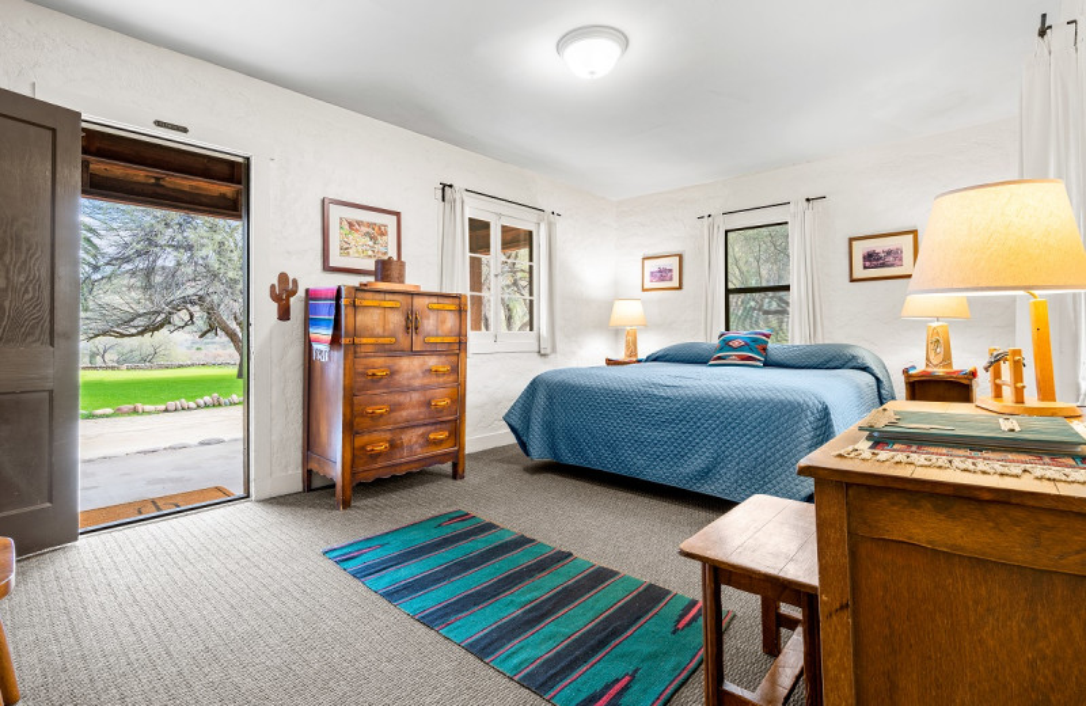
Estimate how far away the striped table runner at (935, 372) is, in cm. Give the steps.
Edges: (902, 370), (976, 372)
True size ≈ 39.2 cm
Size in the image = √((976 - 902)² + (372 - 370)²) = 74 px
Focal length ≈ 510 px
Distance = focal length · true size / size in the image = 510 · 39.2 / 74 = 270.2 cm
